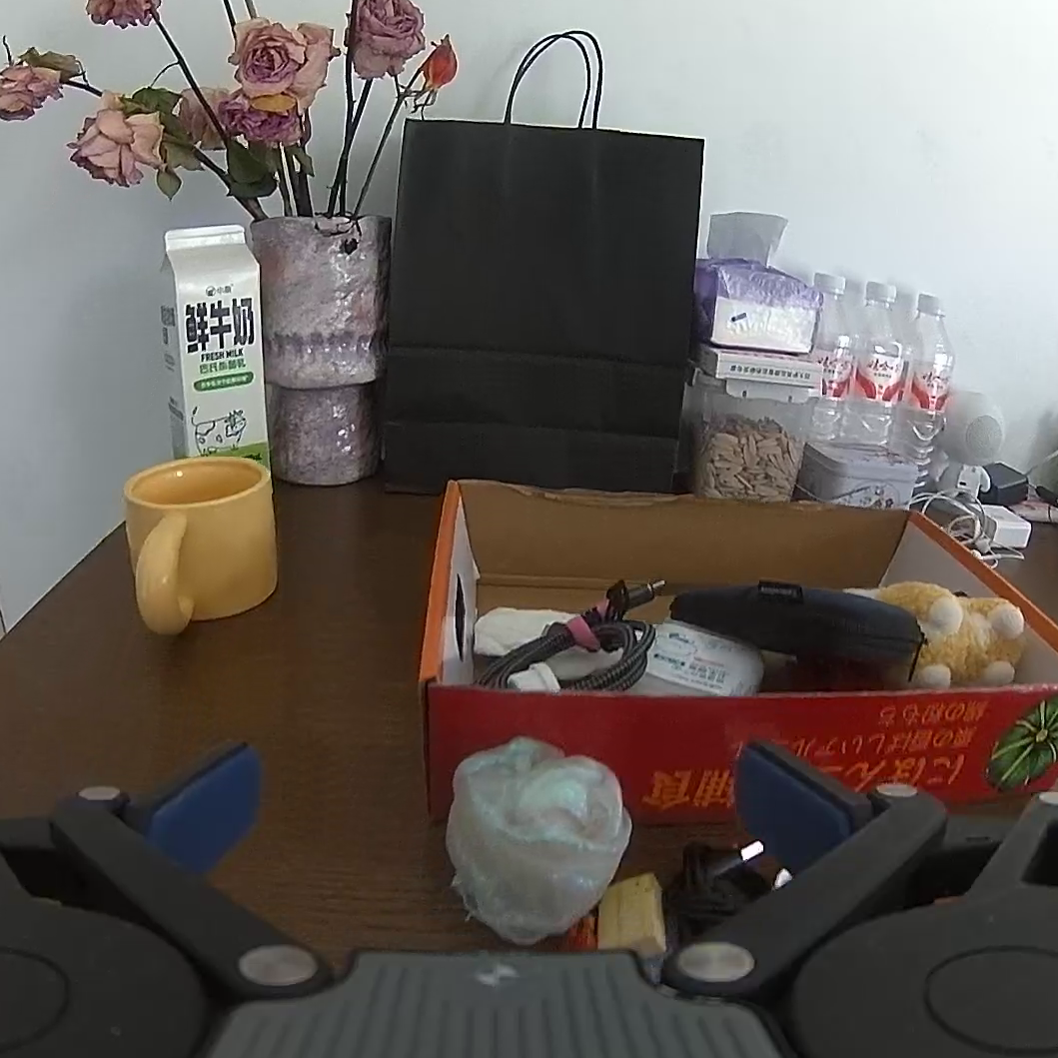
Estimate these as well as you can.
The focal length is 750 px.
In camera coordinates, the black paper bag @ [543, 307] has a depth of 59.7 cm.
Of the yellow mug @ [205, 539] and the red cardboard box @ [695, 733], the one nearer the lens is the red cardboard box.
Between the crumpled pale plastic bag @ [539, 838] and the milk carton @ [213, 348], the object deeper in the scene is the milk carton.
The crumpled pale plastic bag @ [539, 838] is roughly 5.9 cm across.
